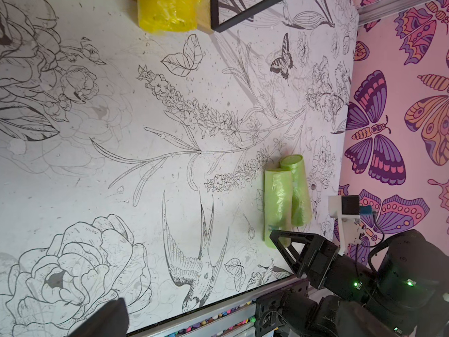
**What lateral offset separates the labelled yellow roll at column 291, row 164 from the gripper's fingertips?**
Right 10.7 cm.

**In gripper-forward terms, how far away is the labelled yellow roll at column 291, row 164 from the tips?**
Approximately 33.9 cm.

